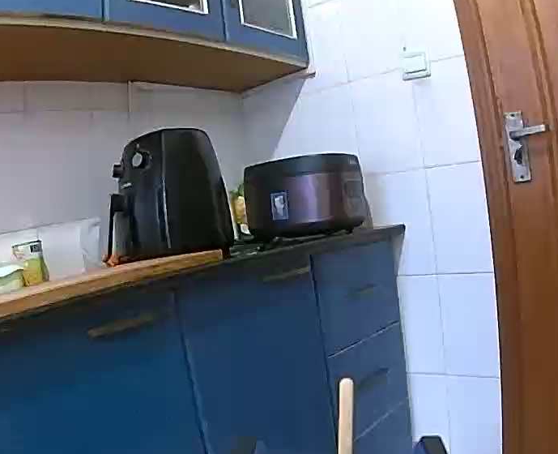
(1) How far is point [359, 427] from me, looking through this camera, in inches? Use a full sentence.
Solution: Point [359, 427] sits 46.9in from the camera.
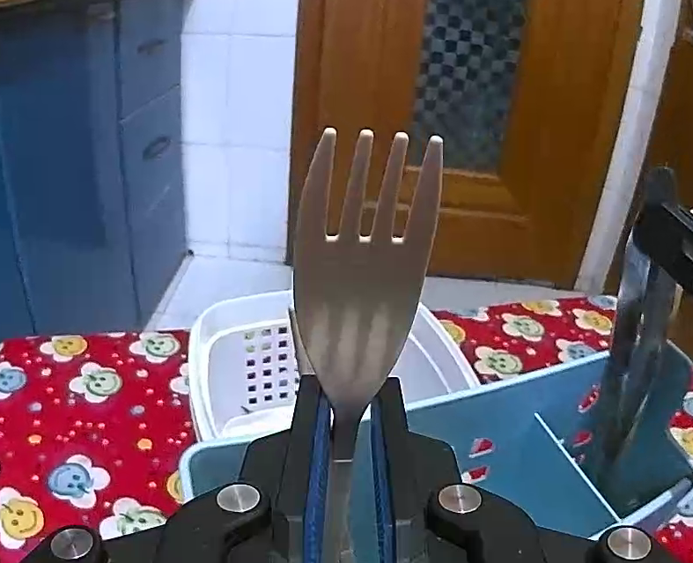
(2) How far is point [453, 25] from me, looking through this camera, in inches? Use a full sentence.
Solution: Point [453, 25] sits 47.3in from the camera.
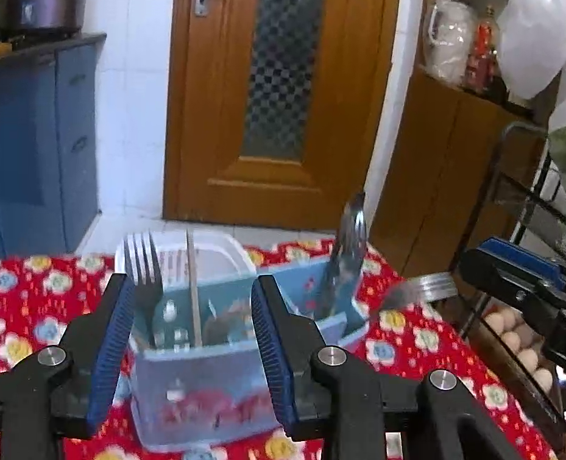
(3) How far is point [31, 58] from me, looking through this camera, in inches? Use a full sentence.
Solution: Point [31, 58] sits 27.5in from the camera.
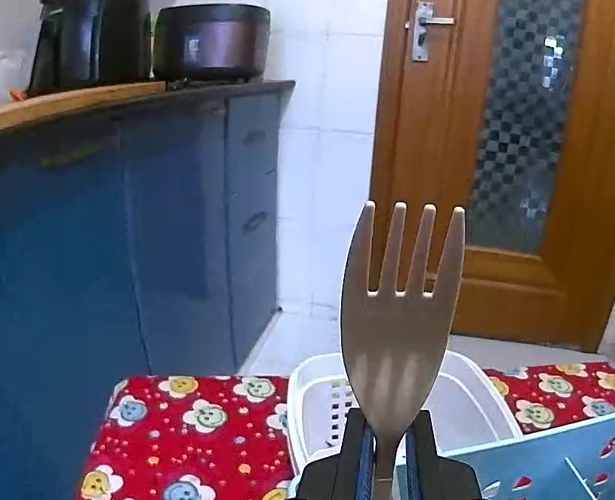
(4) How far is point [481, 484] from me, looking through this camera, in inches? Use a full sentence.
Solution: Point [481, 484] sits 6.5in from the camera.
